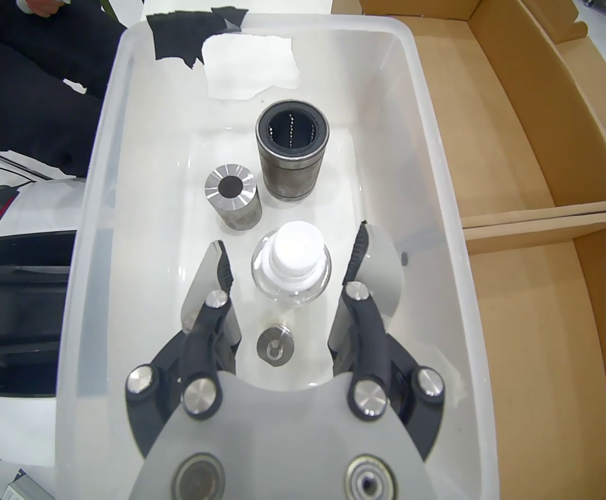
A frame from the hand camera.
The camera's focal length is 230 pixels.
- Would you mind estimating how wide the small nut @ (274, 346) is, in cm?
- 2.4 centimetres
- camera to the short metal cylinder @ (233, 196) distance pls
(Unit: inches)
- 6.4 inches
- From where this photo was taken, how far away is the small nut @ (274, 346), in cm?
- 14.0 centimetres
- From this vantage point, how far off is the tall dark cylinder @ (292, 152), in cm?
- 15.1 centimetres
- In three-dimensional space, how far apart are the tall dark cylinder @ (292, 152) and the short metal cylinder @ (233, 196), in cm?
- 5.2 centimetres
